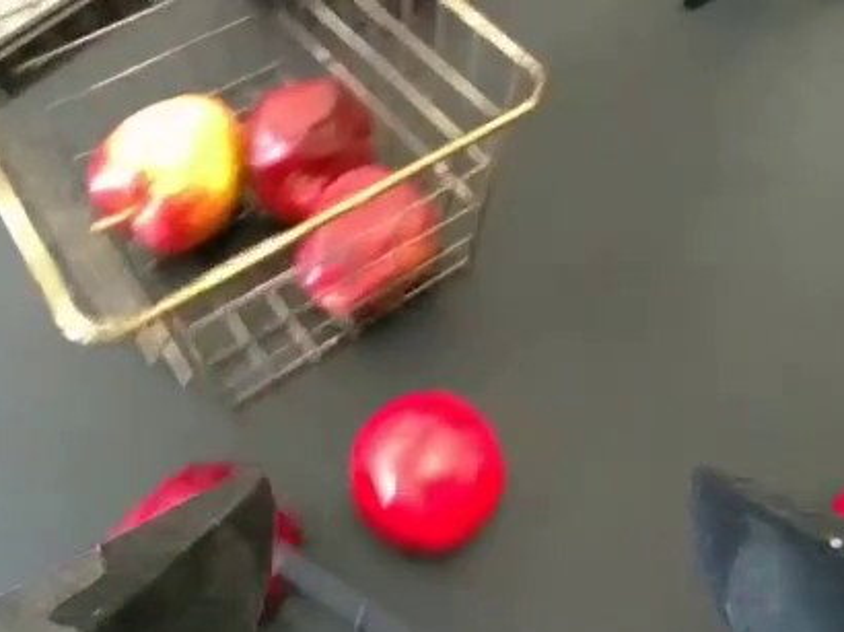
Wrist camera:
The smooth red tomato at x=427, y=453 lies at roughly 0.27 m from the camera.
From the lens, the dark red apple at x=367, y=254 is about 0.33 m away.
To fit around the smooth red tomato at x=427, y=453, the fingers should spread 0.07 m.
